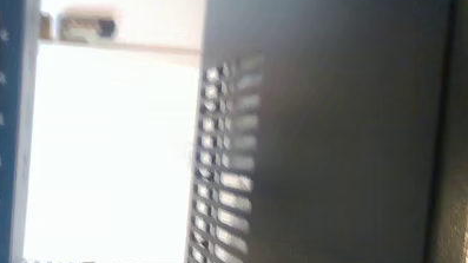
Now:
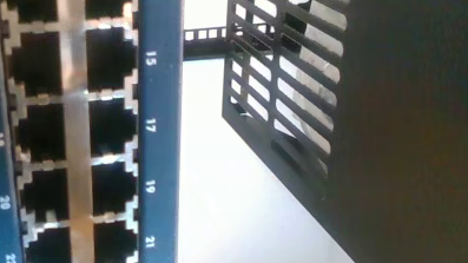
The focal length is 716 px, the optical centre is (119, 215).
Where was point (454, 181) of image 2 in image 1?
out of view
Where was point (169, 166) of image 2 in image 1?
[11, 151]
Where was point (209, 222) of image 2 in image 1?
out of view
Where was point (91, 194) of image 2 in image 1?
out of view
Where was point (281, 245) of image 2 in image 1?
out of view
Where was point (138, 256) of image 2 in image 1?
out of view
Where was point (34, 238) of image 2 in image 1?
out of view
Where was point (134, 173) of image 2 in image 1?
out of view
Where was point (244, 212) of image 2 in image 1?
out of view
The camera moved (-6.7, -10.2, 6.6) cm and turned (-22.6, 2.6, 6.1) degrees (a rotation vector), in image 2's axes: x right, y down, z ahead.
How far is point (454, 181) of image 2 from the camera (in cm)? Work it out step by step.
In image 1: out of view, so can't triangulate
Estimated depth ≈ 31.4 cm
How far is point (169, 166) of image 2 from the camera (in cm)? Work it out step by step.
In image 1: (11, 151)
Lens distortion: small
With the camera's turn undone = (11, 151) rotated by (22.6, -2.6, -6.1) degrees = (-62, -146)
Shift in y = -146 - 166 = -312 px
Pixels from centre = -146 - 215 = -361 px
Depth = (focal length · move down - pixels from centre · move ahead) / shift = (716 · (-10.2) - (-361) · 6.6) / (-312) = (-7303.2 - (-2382.6)) / (-312) = -4920.6 / (-312) = 15.8 cm
